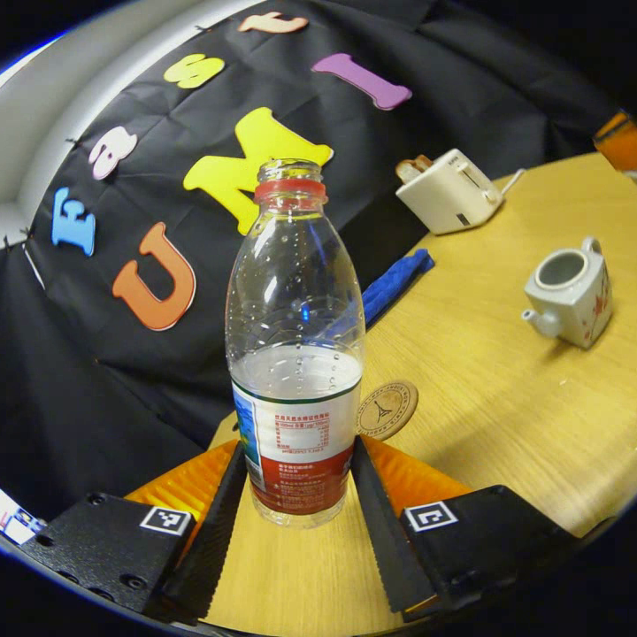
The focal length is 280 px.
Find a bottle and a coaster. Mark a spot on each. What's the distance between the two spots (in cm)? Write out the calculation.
Bottle: at (293, 299), depth ≈ 9.6 cm
Coaster: at (387, 408), depth ≈ 29.0 cm
Gap across the image ≈ 15.0 cm
Depth gap = 29.0 - 9.6 = 19.4 cm
Total distance = sqrt(gap across the image^2 + depth gap^2) = sqrt(15.0^2 + 19.4^2) = 24.5 cm
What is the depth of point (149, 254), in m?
0.685
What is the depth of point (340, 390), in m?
0.101
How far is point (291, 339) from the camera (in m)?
0.096
